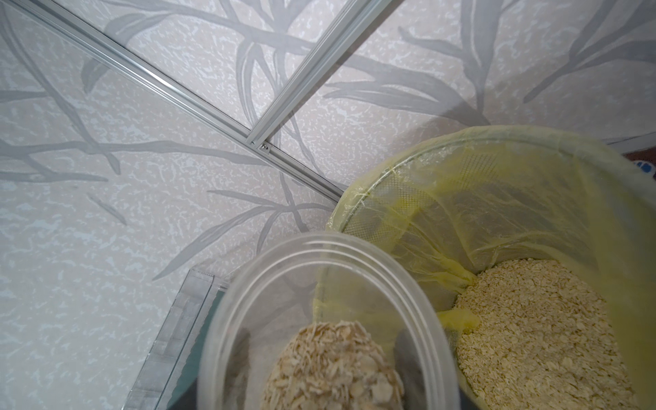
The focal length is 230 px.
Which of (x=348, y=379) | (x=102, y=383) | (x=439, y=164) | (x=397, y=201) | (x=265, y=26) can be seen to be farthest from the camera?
(x=102, y=383)

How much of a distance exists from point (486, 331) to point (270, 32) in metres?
0.525

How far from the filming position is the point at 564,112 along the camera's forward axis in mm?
333

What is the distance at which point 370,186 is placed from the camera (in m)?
0.279

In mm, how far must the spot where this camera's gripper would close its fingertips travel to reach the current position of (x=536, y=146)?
182

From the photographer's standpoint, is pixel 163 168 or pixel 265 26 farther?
pixel 163 168

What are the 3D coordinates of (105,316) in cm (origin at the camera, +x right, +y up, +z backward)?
(-36.0, -17.1, -38.5)

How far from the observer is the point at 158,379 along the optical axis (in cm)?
40.8

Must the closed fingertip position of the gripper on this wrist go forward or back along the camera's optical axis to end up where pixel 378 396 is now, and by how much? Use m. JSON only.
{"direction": "back", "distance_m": 0.017}

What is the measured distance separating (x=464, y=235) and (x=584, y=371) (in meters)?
0.176

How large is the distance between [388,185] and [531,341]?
267 millimetres

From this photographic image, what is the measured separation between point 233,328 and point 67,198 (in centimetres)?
49.0

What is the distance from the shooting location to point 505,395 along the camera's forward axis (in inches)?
11.73

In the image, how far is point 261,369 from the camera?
0.091 metres

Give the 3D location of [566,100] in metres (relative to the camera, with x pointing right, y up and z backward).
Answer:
(0.343, 0.137, -0.319)

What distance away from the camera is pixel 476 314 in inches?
14.17

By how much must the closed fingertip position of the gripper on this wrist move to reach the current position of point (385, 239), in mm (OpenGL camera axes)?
(88, 9, -218)

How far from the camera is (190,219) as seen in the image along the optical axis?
0.481 metres

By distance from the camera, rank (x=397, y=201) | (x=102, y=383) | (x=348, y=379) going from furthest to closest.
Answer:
(x=102, y=383) → (x=397, y=201) → (x=348, y=379)

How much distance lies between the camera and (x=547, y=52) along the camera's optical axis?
28.1 cm

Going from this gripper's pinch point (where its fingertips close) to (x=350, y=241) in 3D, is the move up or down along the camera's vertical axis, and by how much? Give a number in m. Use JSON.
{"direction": "up", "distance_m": 0.038}

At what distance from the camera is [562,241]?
24.5 centimetres

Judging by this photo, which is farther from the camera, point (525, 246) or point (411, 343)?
point (525, 246)

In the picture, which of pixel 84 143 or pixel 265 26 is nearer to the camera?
pixel 265 26

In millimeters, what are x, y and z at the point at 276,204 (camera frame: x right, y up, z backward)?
(-114, 4, -598)

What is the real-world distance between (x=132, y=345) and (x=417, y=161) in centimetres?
52.9

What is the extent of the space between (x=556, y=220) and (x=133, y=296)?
1.986ft
